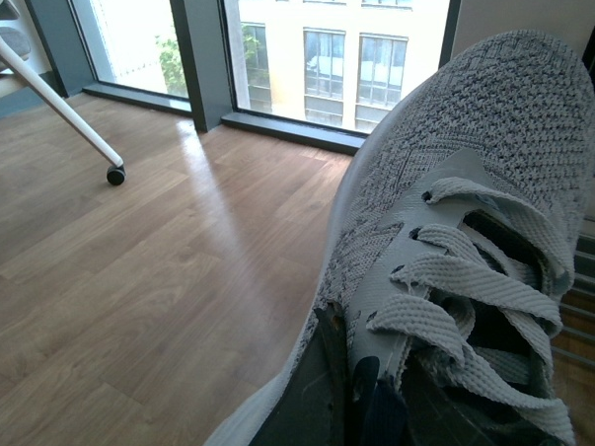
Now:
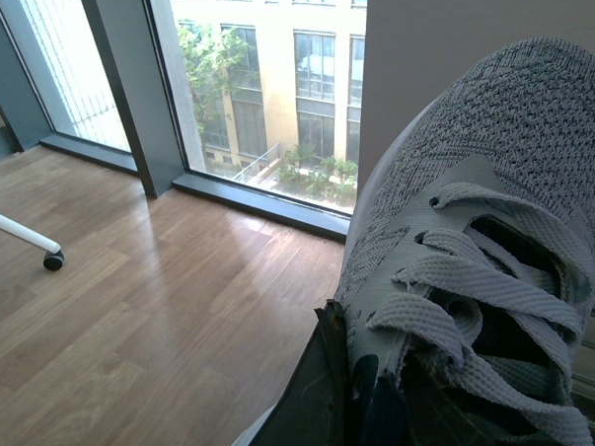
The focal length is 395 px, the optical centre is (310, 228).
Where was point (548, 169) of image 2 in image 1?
moved
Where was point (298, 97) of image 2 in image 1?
[306, 97]
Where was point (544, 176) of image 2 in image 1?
moved
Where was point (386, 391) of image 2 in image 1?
on the gripper
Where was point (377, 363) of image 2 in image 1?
on the gripper
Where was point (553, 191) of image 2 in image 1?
moved
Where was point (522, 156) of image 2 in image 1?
moved
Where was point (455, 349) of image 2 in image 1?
on the gripper
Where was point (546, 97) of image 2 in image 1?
moved
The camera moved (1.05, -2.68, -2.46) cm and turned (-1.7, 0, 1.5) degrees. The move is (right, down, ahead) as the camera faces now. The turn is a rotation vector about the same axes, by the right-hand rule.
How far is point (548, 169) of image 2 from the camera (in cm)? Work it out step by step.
In image 1: it moved, so can't triangulate
Depth by eye ≈ 11.0 cm
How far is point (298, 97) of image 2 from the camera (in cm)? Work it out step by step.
In image 1: (306, 97)
Lens distortion: small
Corrected for the turn = (306, 97) rotated by (1.7, 0, -1.5) degrees = (302, 84)
Parallax in y = 84 - 97 = -13 px
Pixels from centre = 84 - 228 = -144 px
Depth = (focal length × move down - pixels from centre × move ahead) / parallax = (395 × (-2.68) - (-144) × (-2.46)) / (-13) = (-1058.6 - 354.24) / (-13) = -1412.84 / (-13) = 108.7 cm
